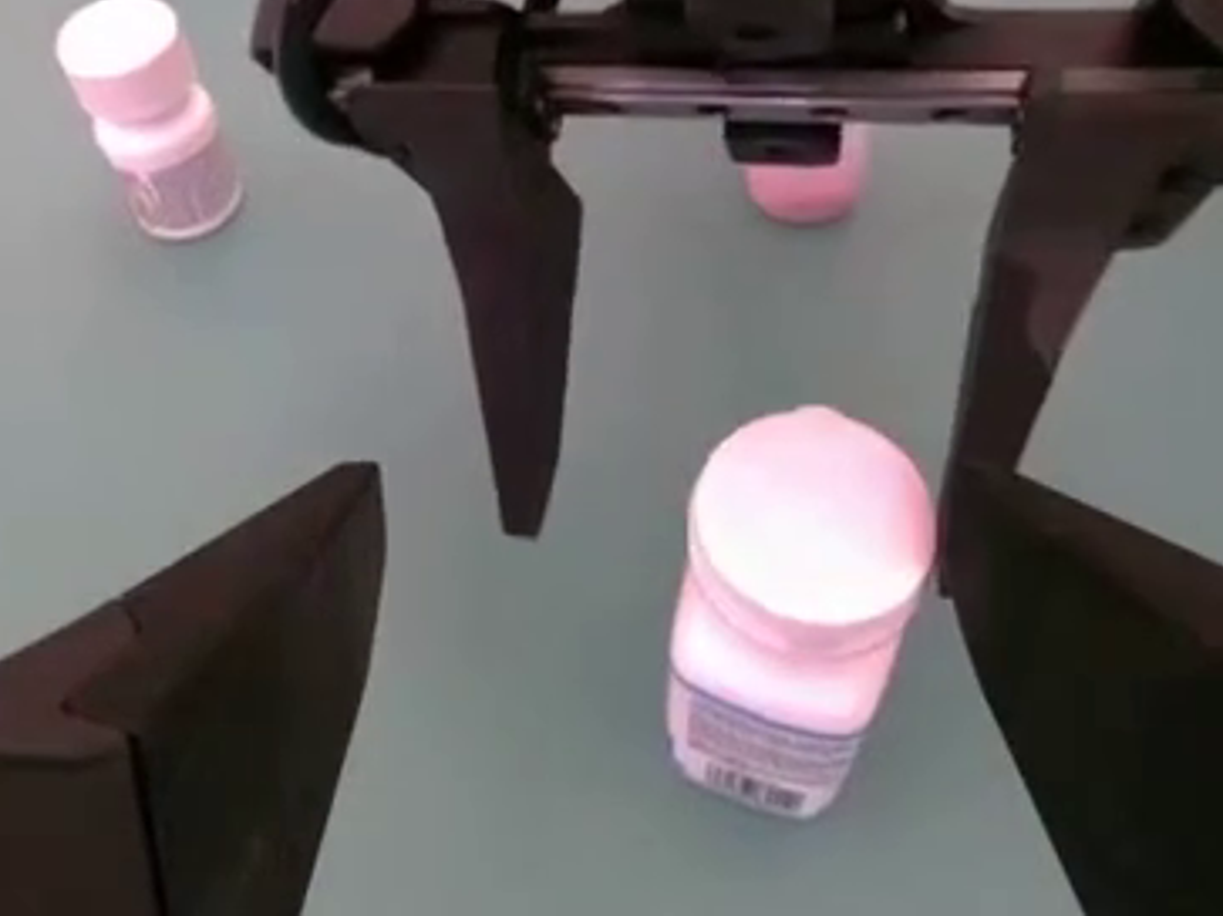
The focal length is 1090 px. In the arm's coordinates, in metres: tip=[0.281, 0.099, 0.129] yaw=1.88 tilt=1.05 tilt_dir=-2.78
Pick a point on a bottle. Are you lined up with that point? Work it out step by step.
Bottle: at (800, 611)
Spot straight below the gripper: (677, 855)
Error right in the picture ~ 0.020 m
Error up in the picture ~ 0.014 m
Picture right, in the arm's axes = (cos(yaw), sin(yaw)) = (cos(1.88), sin(1.88)) = (-0.304, 0.953)
Picture up, in the arm's axes = (-sin(yaw), cos(yaw)) = (-0.953, -0.304)
Move = error right * picture right + error up * picture up = 0.020 * (-0.304, 0.953) + 0.014 * (-0.953, -0.304) = (-0.019, 0.015) m
Target = tip + move = (0.281, 0.099) + (-0.019, 0.015) = (0.262, 0.114) m
Length of the move = sqrt((-0.019)**2 + 0.015**2) = 0.024 m
Lined up (within 0.02 m)? 0.024 >= 0.02, so no
